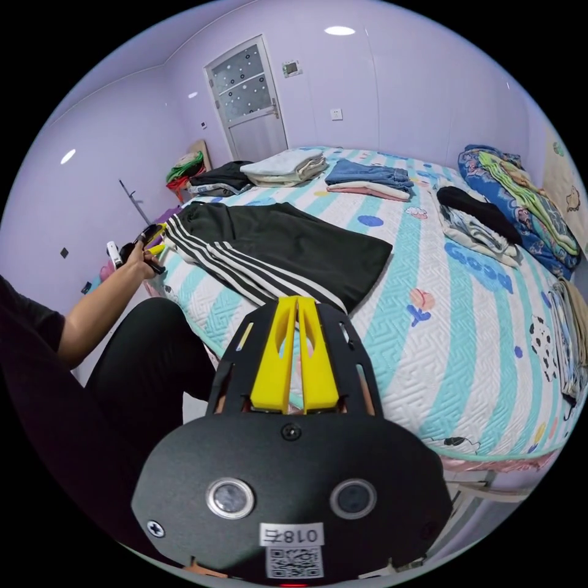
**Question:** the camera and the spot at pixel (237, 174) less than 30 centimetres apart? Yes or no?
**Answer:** No.

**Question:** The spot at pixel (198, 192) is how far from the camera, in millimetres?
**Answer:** ~800 millimetres.

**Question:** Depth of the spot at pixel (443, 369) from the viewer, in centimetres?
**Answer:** ~19.9 centimetres.

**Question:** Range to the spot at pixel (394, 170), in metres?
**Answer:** ~0.561 metres.

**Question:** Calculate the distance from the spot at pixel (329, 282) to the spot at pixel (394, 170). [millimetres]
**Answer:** ~703 millimetres.

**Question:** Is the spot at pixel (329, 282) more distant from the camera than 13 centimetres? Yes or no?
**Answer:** Yes.

